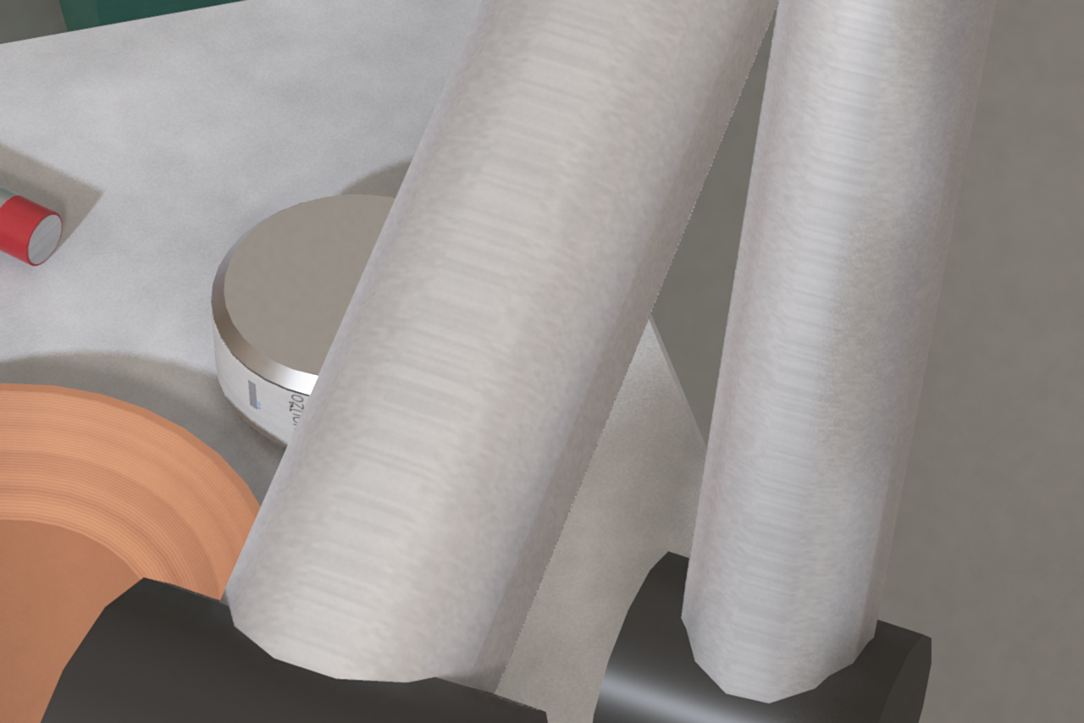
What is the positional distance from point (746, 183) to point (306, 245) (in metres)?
1.363

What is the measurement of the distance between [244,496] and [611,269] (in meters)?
0.490

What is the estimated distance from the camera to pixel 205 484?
3.681 ft

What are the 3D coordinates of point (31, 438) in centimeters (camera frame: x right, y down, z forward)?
(-14.9, 2.2, 114.0)

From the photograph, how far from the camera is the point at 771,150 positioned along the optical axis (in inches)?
34.11

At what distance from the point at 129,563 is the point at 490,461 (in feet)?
1.686

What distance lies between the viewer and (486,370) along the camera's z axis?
0.625m

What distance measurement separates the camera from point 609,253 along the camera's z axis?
25.08 inches

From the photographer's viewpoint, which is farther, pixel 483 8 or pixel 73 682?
pixel 483 8

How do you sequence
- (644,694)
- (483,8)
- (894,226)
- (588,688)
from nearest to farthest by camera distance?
(483,8)
(894,226)
(644,694)
(588,688)

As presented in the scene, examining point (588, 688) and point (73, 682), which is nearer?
point (73, 682)

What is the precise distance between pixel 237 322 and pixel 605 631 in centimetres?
14.3

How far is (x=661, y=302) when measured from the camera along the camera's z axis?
2440 millimetres

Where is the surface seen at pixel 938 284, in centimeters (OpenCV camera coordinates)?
(9.0, -1.7, 88.6)

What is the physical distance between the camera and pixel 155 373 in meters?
1.179

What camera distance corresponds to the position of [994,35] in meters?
2.613

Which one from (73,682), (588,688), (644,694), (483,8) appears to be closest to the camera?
(73,682)

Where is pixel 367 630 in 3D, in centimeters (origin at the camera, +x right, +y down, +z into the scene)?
(-2.7, 4.2, 61.0)

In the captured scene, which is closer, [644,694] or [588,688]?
[644,694]

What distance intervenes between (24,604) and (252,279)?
0.397 feet

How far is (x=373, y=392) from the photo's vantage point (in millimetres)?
626

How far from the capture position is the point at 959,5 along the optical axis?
0.837 meters

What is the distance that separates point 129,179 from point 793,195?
41.8cm
